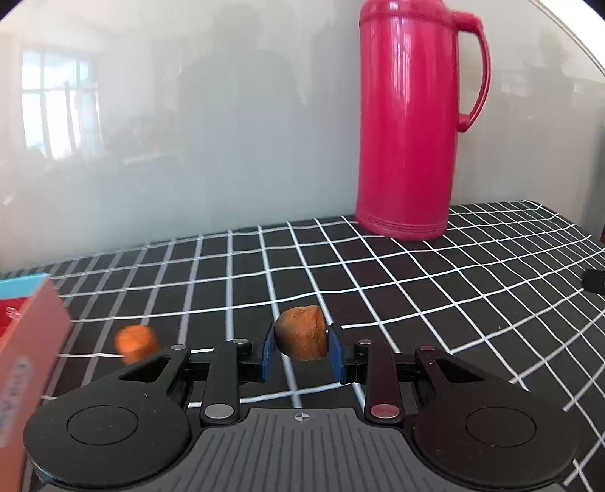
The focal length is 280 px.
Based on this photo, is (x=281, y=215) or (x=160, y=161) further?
(x=281, y=215)

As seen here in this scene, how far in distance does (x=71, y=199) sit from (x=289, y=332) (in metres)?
0.41

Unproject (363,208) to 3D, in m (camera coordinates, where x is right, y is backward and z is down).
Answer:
(0.080, -0.363, -0.068)

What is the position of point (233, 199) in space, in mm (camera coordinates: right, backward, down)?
(-97, -385, -86)

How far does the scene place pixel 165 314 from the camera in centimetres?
22.4

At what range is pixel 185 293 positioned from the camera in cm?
25.0

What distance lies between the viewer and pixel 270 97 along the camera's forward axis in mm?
329

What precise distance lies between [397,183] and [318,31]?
23.9 cm

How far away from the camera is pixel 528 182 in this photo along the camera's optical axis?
0.49 metres

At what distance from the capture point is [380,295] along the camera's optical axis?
0.798ft

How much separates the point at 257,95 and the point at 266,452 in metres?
0.38

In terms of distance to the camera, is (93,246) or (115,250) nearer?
(115,250)

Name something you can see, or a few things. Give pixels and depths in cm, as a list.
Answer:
- checked bench cloth [378,288]: 25.2 cm
- rough brown-orange fruit chunk [301,337]: 12.5 cm

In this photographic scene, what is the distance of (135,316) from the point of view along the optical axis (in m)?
0.22

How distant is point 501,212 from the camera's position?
422 mm

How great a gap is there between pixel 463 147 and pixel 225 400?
52.5 centimetres

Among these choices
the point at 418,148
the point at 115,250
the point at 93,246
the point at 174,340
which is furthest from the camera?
the point at 93,246

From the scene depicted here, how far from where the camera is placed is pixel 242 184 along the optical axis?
378 mm
